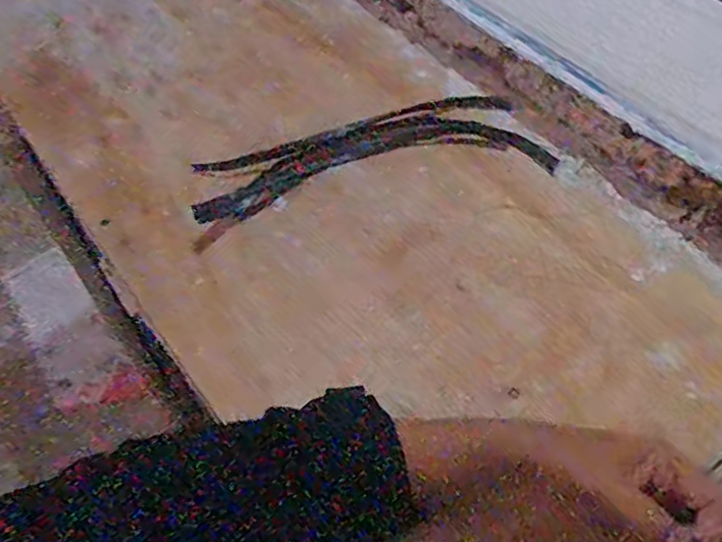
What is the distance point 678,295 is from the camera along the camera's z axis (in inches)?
19.01

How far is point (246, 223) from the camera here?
523mm

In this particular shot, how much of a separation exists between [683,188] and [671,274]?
7.9 centimetres

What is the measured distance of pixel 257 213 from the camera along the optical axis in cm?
52.9

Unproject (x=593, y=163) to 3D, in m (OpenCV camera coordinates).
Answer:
(0.200, -0.092, 0.555)

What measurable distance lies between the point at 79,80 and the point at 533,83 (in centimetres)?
41.3

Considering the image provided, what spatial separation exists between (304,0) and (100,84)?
26.6cm

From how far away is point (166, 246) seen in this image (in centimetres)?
50.4

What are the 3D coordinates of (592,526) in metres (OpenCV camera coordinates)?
(0.138, 0.152, 0.384)

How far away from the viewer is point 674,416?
1.418 ft

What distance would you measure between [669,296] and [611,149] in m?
0.143

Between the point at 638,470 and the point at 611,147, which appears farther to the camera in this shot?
the point at 611,147

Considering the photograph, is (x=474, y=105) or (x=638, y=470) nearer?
(x=638, y=470)

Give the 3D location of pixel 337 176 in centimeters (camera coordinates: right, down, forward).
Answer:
(-2.0, -8.1, 55.3)

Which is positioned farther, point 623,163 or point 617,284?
point 623,163

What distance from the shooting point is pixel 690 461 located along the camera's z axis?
413 mm

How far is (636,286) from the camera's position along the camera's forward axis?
0.490m

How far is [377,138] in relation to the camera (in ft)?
1.882

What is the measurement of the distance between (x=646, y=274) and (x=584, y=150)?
129 mm

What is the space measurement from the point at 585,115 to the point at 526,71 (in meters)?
0.073

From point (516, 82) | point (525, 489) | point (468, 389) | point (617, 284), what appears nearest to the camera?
point (525, 489)

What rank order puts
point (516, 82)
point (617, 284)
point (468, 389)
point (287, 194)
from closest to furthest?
point (468, 389)
point (617, 284)
point (287, 194)
point (516, 82)

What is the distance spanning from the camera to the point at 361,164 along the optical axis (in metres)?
0.561
